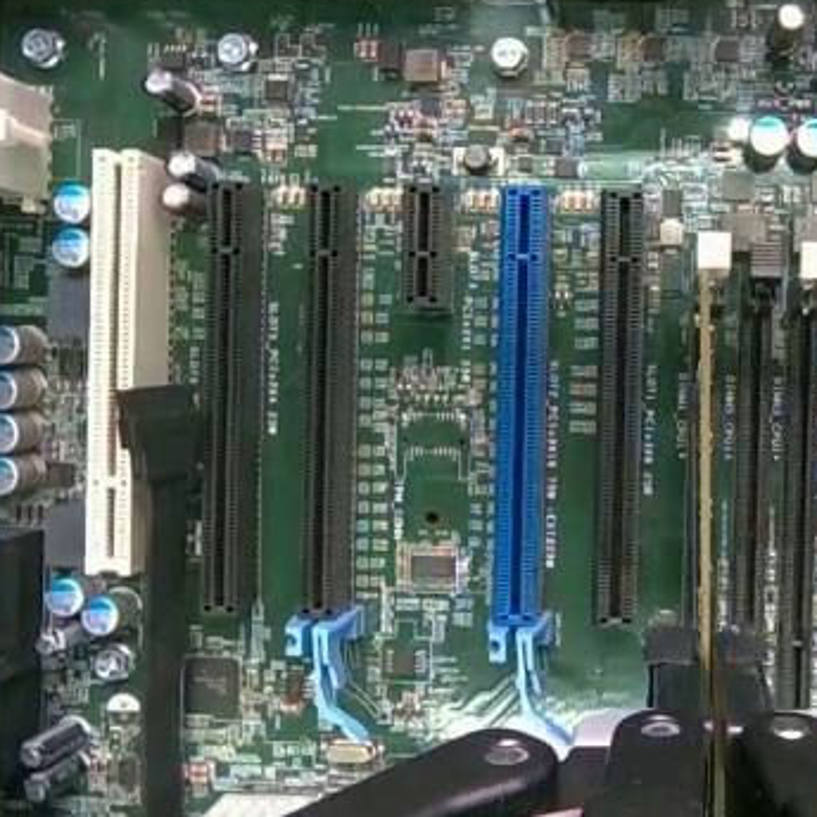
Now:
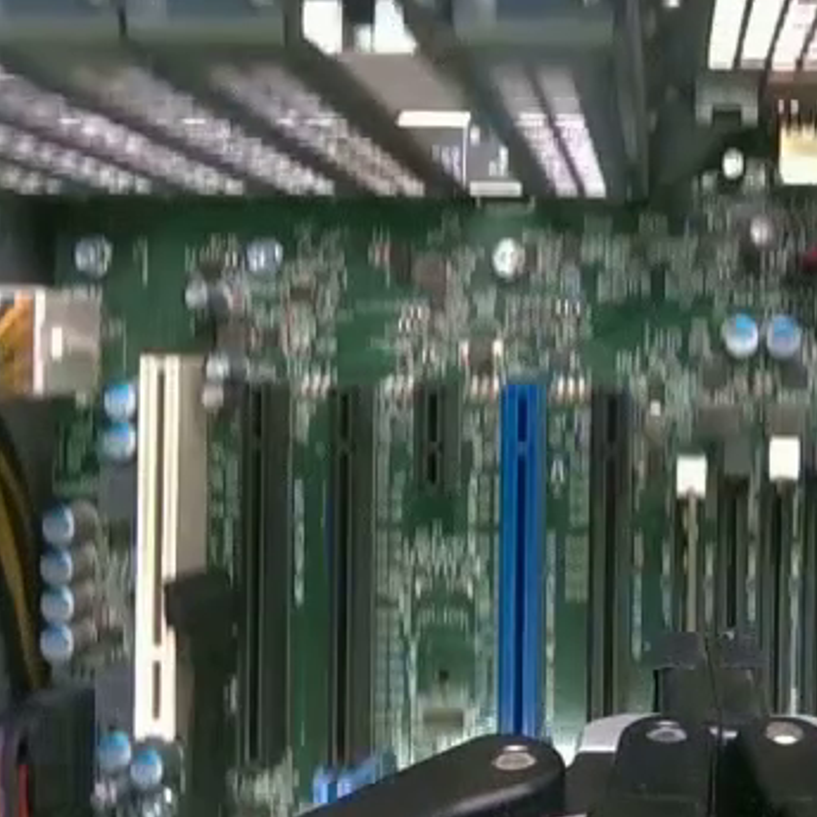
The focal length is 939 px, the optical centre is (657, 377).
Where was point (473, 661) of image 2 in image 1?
[466, 503]
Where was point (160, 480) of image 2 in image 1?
[115, 284]
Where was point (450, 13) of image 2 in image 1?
out of view
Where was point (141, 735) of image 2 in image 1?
[92, 572]
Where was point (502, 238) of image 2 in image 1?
[503, 34]
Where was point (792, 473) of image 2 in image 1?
out of view
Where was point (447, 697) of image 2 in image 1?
[437, 542]
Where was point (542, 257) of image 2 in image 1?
[548, 55]
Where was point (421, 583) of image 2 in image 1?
[409, 415]
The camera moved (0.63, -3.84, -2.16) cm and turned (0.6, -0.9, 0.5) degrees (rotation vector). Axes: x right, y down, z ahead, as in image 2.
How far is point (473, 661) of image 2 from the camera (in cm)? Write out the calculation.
In image 1: (466, 503)
Lens distortion: small
With the camera's turn undone = (466, 503) rotated by (-0.6, 0.9, -0.5) degrees = (482, 514)
Disparity in y = 514 - 661 = -147 px
Pixels from centre = 514 - 377 = 137 px
Depth = (focal length · move down - pixels from centre · move ahead) / disparity = (939 · (-3.84) - 137 · (-2.16)) / (-147) = (-3605.76 - (-295.92)) / (-147) = -3309.84 / (-147) = 22.5 cm
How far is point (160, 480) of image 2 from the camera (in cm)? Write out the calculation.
In image 1: (115, 284)
Lens distortion: small
With the camera's turn undone = (115, 284) rotated by (-0.6, 0.9, -0.5) degrees = (134, 299)
Disparity in y = 299 - 480 = -181 px
Pixels from centre = 299 - 377 = -78 px
Depth = (focal length · move down - pixels from centre · move ahead) / disparity = (939 · (-3.84) - (-78) · (-2.16)) / (-181) = (-3605.76 - 168.48) / (-181) = -3774.24 / (-181) = 20.9 cm
